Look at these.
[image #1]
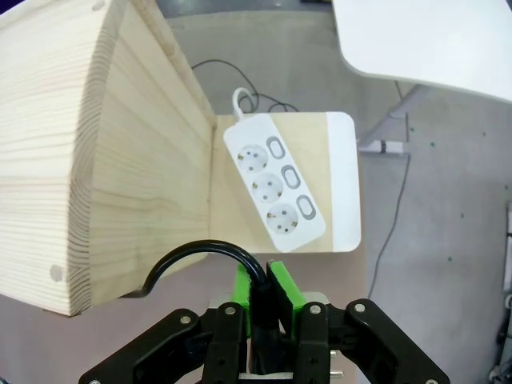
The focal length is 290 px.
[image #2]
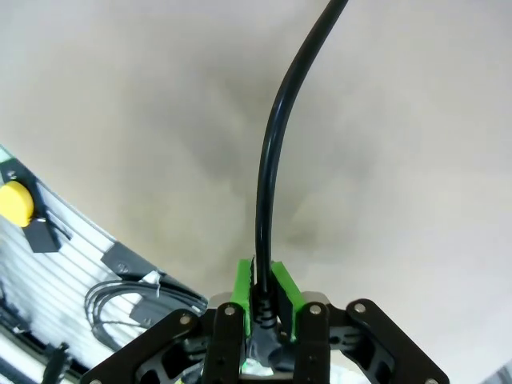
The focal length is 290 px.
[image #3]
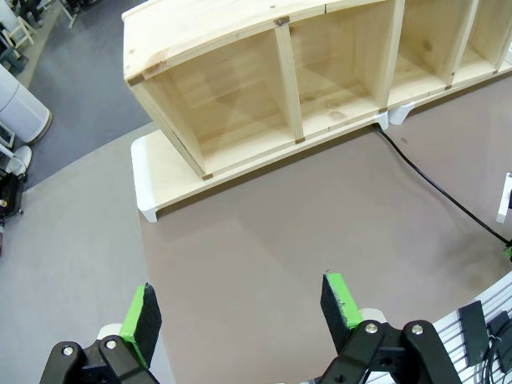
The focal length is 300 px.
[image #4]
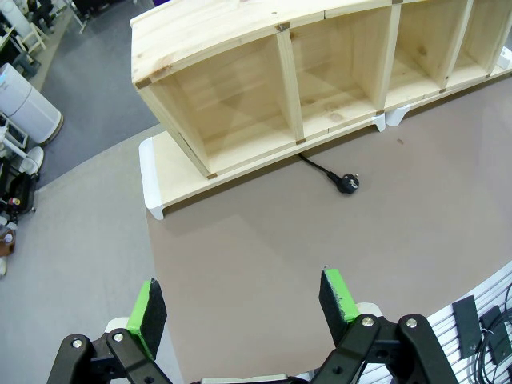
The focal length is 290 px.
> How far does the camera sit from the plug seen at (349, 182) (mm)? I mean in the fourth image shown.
Around 557 mm.
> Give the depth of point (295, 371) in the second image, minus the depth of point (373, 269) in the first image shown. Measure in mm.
-1190 mm.
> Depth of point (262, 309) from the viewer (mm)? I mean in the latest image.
Around 516 mm.
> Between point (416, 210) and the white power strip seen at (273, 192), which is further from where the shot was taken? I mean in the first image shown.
Point (416, 210).
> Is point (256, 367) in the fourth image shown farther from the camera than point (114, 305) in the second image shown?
Yes.
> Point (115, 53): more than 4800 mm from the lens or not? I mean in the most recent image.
No.
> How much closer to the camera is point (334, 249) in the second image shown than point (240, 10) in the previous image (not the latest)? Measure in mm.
168 mm.
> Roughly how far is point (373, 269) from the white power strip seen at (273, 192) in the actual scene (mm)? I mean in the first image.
Around 1112 mm.
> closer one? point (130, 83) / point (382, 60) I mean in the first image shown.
Point (130, 83).
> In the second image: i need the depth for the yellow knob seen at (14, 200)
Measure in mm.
Around 285 mm.
